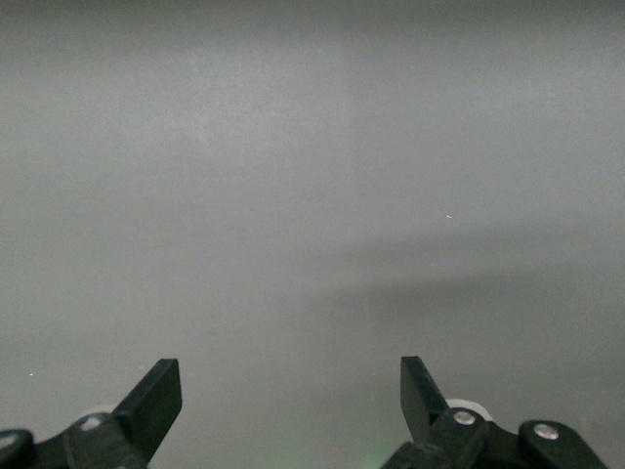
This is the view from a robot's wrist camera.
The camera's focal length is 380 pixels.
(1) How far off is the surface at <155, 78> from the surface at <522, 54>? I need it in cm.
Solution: ~51.8 cm
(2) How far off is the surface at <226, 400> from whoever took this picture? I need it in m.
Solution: ~0.632 m
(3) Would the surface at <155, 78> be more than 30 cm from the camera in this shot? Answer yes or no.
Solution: yes
